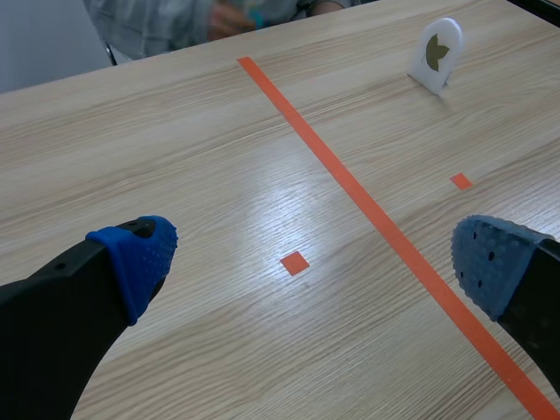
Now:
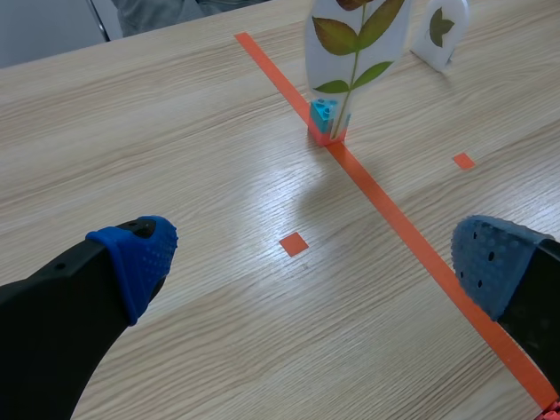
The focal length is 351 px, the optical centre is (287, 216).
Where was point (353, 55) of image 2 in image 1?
moved
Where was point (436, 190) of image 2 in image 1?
[434, 210]
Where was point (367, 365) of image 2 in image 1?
[368, 385]
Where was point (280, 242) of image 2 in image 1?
[281, 261]
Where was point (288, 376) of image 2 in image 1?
[289, 395]
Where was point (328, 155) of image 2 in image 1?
[329, 176]
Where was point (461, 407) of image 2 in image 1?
out of view
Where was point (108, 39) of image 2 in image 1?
[115, 63]
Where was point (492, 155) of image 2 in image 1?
[489, 176]
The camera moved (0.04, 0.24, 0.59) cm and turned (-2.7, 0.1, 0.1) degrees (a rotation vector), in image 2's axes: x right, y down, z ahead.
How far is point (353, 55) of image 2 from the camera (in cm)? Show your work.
Same point in image 1: it moved, so can't triangulate
Depth by eye ≈ 27.8 cm
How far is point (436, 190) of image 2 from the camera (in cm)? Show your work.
Same point in image 1: (434, 210)
Lens distortion: small
Without the rotation = (434, 210) rotated by (2.7, -0.1, -0.1) degrees = (434, 193)
Parallax in y = 193 - 190 = 3 px, too small to triangulate
Depth by eye ≈ 34.2 cm
